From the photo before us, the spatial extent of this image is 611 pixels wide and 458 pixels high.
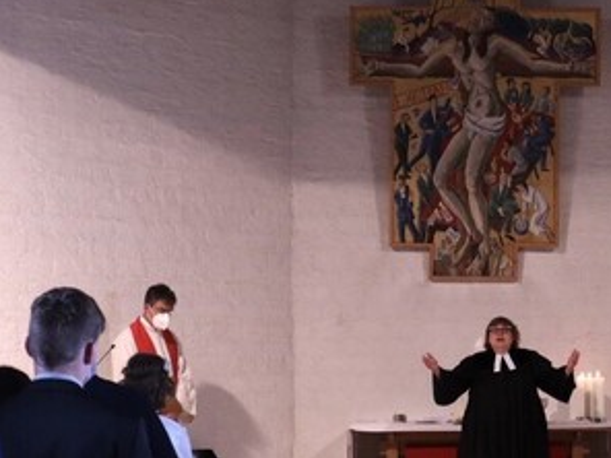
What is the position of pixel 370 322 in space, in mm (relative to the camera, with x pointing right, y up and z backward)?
(496, -718, -13650)

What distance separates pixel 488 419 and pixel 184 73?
3.23m

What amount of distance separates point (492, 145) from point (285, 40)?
1.77m

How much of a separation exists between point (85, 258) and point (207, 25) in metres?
2.21

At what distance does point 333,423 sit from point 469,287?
1468mm

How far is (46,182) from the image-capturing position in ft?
36.7

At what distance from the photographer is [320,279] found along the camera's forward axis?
1370 centimetres

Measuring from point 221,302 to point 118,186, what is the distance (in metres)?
1.45

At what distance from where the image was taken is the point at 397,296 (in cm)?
1366

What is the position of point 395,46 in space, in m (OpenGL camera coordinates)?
(0.67, 1.37, -13.40)

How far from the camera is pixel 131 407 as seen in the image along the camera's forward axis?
412 centimetres

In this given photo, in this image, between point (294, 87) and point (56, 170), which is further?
point (294, 87)

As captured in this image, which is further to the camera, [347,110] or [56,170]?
[347,110]

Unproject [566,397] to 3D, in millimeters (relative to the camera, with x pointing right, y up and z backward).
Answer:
(1778, -1149, -12068)

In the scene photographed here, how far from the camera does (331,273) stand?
1370cm

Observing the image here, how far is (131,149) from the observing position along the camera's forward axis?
12.1 m

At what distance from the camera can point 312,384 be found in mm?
13622

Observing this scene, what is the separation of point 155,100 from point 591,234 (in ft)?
11.7

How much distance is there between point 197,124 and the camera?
12.8 metres

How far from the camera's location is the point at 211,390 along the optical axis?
12.9 m

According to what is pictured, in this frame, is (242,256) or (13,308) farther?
(242,256)
